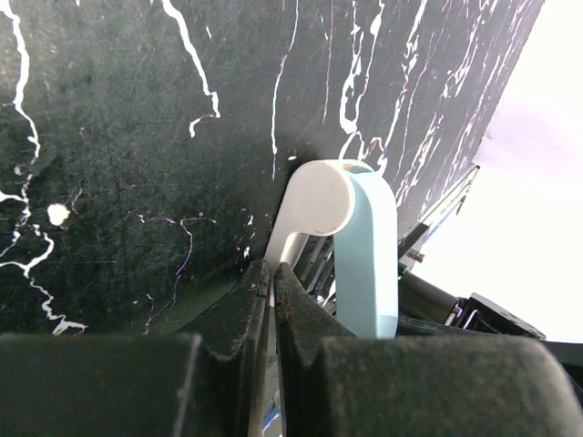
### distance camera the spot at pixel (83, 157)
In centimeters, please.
7.2 cm

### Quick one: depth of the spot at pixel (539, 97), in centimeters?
47.4 cm

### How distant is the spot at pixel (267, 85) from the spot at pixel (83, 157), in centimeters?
5.4 cm

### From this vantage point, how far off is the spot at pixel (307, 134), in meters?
0.137 m

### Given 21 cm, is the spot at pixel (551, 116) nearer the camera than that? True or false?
false

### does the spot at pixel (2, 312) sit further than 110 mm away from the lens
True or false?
false

